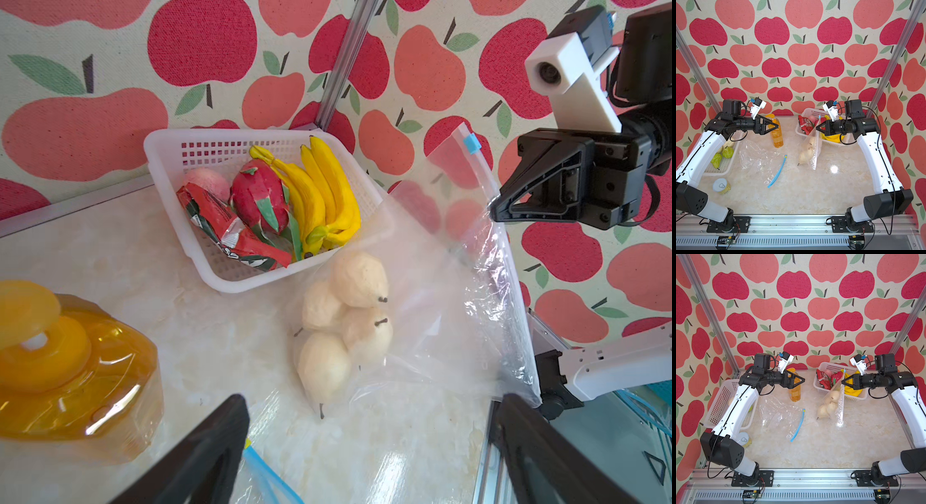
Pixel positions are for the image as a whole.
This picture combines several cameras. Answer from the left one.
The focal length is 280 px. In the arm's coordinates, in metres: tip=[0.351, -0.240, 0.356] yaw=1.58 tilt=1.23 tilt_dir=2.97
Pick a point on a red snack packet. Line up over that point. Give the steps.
Red snack packet: at (226, 223)
Spot straight below the gripper: (241, 481)
Offset right in the picture ≈ -0.101 m
Offset up in the picture ≈ 0.228 m
Picture right, in the arm's axes = (cos(yaw), sin(yaw)) = (cos(1.58), sin(1.58)) = (-0.009, 1.000)
Picture up, in the arm's axes = (-sin(yaw), cos(yaw)) = (-1.000, -0.009)
Move = offset right × picture right + offset up × picture up = -0.101 × (-0.009, 1.000) + 0.228 × (-1.000, -0.009) = (-0.227, -0.103) m
New position = tip + move = (0.351, -0.240) + (-0.227, -0.103) = (0.124, -0.343) m
Distance to move = √((-0.227)² + (-0.103)²) = 0.249 m
Lined up before the move (within 0.02 m)? 0.249 ≥ 0.02, so no
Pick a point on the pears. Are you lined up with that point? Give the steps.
Pears: at (357, 314)
Spot straight below the gripper: (241, 481)
Offset right in the picture ≈ 0.073 m
Offset up in the picture ≈ 0.146 m
Picture right, in the arm's axes = (cos(yaw), sin(yaw)) = (cos(1.58), sin(1.58)) = (-0.009, 1.000)
Picture up, in the arm's axes = (-sin(yaw), cos(yaw)) = (-1.000, -0.009)
Move = offset right × picture right + offset up × picture up = 0.073 × (-0.009, 1.000) + 0.146 × (-1.000, -0.009) = (-0.147, 0.072) m
New position = tip + move = (0.351, -0.240) + (-0.147, 0.072) = (0.204, -0.168) m
Distance to move = √((-0.147)² + 0.072²) = 0.164 m
Lined up (within 0.02 m)? 0.164 ≥ 0.02, so no
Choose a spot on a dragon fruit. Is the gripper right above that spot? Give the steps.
Dragon fruit: at (259, 196)
Spot straight below the gripper: (241, 481)
Offset right in the picture ≈ -0.082 m, ignoring height (the point only appears right of the landing spot because of the viewpoint)
Offset up in the picture ≈ 0.329 m
Picture right, in the arm's axes = (cos(yaw), sin(yaw)) = (cos(1.58), sin(1.58)) = (-0.009, 1.000)
Picture up, in the arm's axes = (-sin(yaw), cos(yaw)) = (-1.000, -0.009)
Move = offset right × picture right + offset up × picture up = -0.082 × (-0.009, 1.000) + 0.329 × (-1.000, -0.009) = (-0.328, -0.085) m
New position = tip + move = (0.351, -0.240) + (-0.328, -0.085) = (0.023, -0.325) m
Distance to move = √((-0.328)² + (-0.085)²) = 0.339 m
Lined up (within 0.02 m)? 0.339 ≥ 0.02, so no
